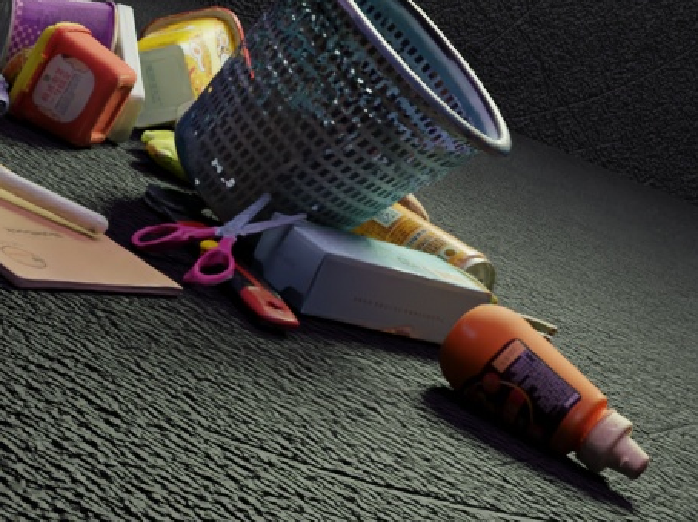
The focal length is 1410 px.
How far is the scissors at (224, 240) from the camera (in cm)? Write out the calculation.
Edge pixels: (132, 243), (306, 216)
Physical size parallel to the image plane ≈ 12.3 cm
Size in the image = √((306 − 132)² + (243 − 216)²) = 176 px
Depth = focal length × physical size ÷ size in the image = 1410 × 12.3 ÷ 176 = 98.5 cm
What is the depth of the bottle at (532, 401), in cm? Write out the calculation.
Edge pixels: (451, 327), (644, 471)
Physical size parallel to the image plane ≈ 15.9 cm
Size in the image = √((644 − 451)² + (471 − 327)²) = 241 px
Depth = focal length × physical size ÷ size in the image = 1410 × 15.9 ÷ 241 = 93.0 cm
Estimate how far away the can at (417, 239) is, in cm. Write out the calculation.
Edge pixels: (358, 226), (495, 286)
Physical size parallel to the image plane ≈ 12.9 cm
Size in the image = √((495 − 358)² + (286 − 226)²) = 150 px
Depth = focal length × physical size ÷ size in the image = 1410 × 12.9 ÷ 150 = 121.3 cm
